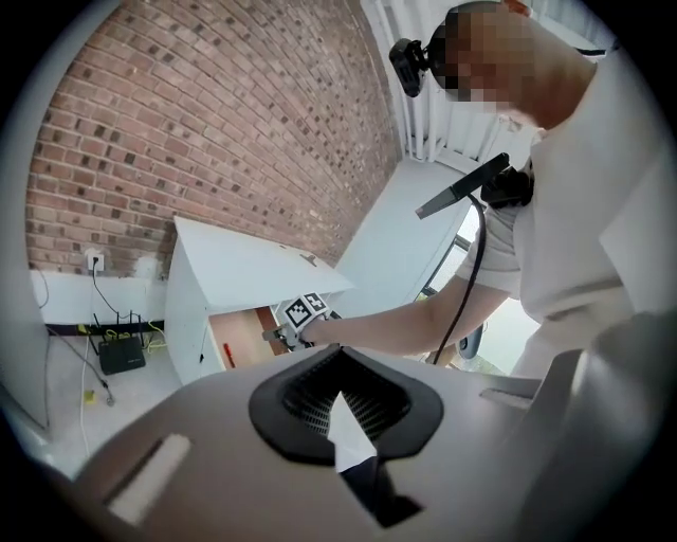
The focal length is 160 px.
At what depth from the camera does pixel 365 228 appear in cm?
221.1

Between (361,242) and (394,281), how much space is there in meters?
0.695

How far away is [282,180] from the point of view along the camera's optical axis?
3.121ft

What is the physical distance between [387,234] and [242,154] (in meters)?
1.866

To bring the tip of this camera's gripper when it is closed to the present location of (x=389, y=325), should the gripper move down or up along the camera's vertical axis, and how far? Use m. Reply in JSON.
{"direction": "down", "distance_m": 0.053}

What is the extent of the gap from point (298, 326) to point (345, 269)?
1962mm

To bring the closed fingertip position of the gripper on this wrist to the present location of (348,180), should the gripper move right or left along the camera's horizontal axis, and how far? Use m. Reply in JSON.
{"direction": "right", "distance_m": 0.089}

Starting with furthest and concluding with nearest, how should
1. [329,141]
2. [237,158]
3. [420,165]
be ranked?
[420,165], [329,141], [237,158]

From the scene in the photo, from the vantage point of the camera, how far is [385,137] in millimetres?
1468

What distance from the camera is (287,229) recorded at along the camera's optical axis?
1.235 metres

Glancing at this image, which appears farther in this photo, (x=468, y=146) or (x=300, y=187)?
(x=468, y=146)

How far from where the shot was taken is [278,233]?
3.895ft

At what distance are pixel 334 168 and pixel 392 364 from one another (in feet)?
4.823

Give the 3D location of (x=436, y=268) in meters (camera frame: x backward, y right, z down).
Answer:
(-1.888, 1.267, -0.003)

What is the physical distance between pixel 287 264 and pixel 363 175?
1.321 meters

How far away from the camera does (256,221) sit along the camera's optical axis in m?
0.979

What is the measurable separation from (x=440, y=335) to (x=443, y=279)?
2255mm

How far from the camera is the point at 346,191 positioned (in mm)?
1536

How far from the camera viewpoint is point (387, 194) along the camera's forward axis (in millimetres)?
2122

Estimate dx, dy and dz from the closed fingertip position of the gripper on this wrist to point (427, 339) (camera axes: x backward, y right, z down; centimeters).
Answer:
(-14.2, 15.2, 7.4)

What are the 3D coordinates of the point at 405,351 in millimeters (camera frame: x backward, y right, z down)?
(-271, 127, 159)

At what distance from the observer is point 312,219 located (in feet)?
4.602

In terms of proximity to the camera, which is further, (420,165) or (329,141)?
(420,165)

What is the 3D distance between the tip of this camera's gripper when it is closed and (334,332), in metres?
0.227

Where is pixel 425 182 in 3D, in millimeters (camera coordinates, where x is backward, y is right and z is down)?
(-1933, 1227, -1214)

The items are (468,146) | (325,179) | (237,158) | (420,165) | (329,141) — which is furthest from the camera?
(420,165)
